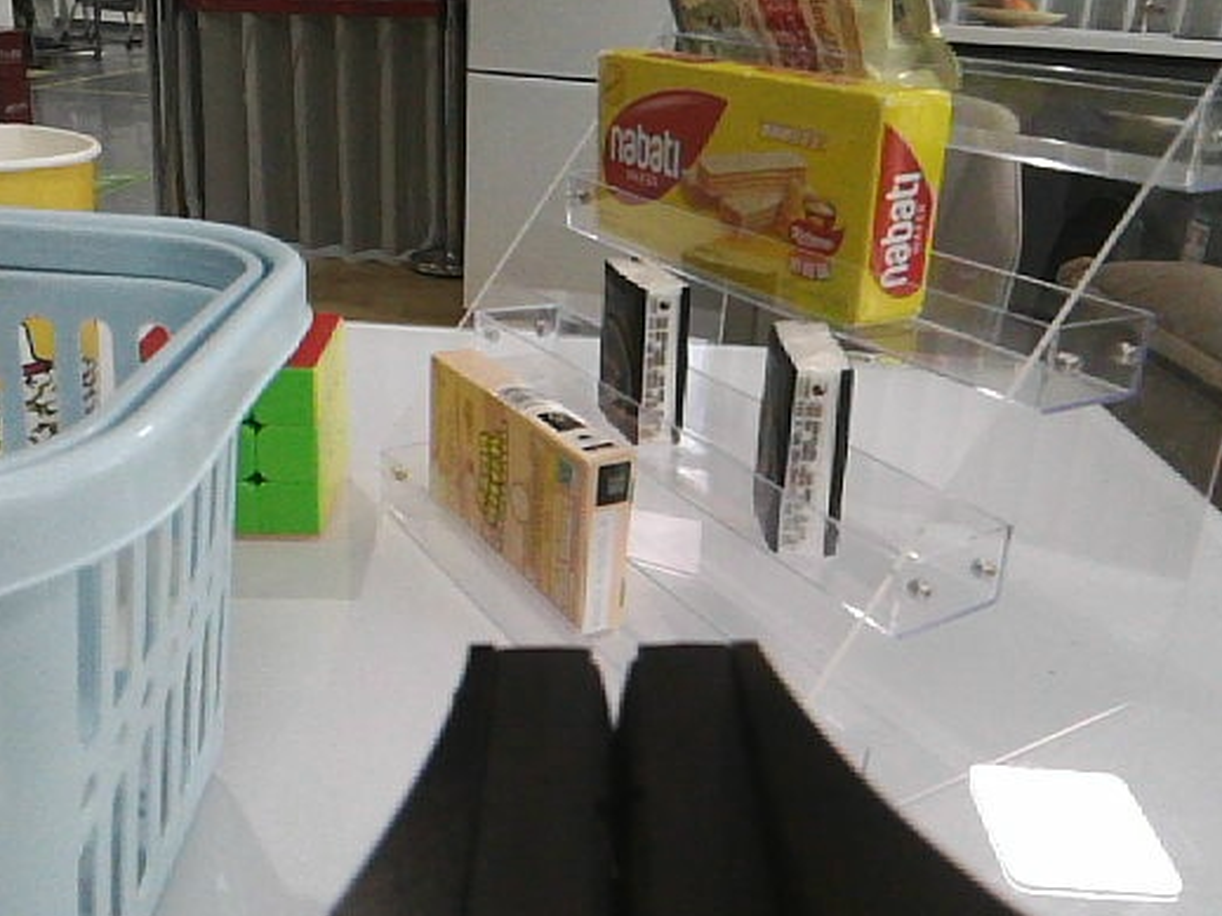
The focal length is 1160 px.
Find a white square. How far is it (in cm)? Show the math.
Position in the image: (1072, 832)
Edge pixels: (983, 826), (1161, 841)
Size in pixels = sqrt((1161 - 983)**2 + (841 - 826)**2) = 179 px
True size ~ 6.2 cm
Depth = focal length * true size / size in pixels = 1160 * 6.2 / 179 = 40.2 cm
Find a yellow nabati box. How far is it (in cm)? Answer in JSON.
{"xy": [778, 175], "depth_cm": 48.1}
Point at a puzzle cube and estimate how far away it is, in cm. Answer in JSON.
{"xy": [290, 425], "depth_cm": 55.3}
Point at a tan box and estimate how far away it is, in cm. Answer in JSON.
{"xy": [528, 479], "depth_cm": 51.6}
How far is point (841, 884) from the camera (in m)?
0.076
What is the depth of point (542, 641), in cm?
49.9
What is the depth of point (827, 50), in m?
0.508
